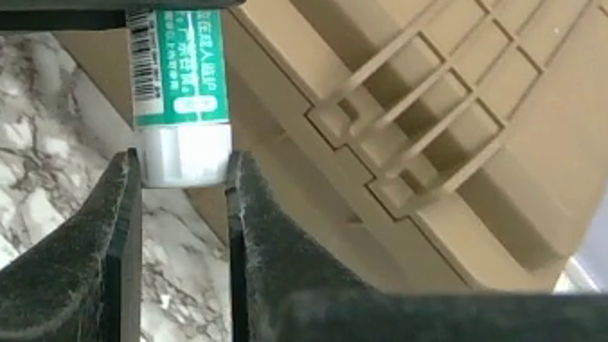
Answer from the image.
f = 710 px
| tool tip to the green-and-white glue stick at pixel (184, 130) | 1.8 cm |
